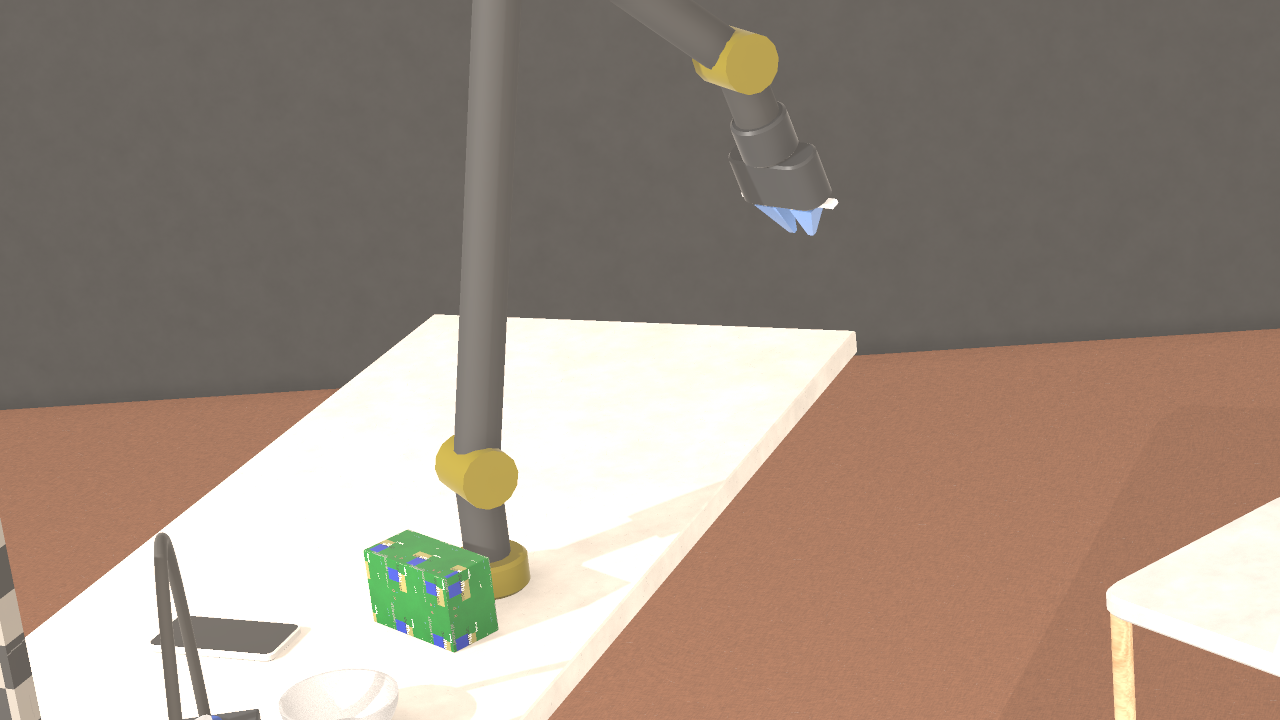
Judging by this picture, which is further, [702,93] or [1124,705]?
[702,93]

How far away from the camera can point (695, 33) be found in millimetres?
2569

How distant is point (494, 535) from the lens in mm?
2630

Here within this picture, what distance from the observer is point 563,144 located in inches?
218.92

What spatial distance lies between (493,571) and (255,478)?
485 mm

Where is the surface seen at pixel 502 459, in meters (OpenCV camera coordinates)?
(-0.135, 0.098, 2.600)

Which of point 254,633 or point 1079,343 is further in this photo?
point 1079,343

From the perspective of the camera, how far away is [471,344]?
2571 mm

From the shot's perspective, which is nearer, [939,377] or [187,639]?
[187,639]

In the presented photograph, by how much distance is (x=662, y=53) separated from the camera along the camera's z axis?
5.471m

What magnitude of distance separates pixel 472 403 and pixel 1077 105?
309.1 cm

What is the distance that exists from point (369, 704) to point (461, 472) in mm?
274

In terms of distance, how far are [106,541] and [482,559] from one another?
2.751 m

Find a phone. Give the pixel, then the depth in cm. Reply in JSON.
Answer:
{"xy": [234, 638], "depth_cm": 259.7}

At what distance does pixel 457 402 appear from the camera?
2.599 m

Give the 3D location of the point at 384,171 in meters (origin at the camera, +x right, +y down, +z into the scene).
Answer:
(-0.543, -0.401, 5.617)

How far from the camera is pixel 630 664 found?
14.506 feet

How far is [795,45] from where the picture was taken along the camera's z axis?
544.0cm
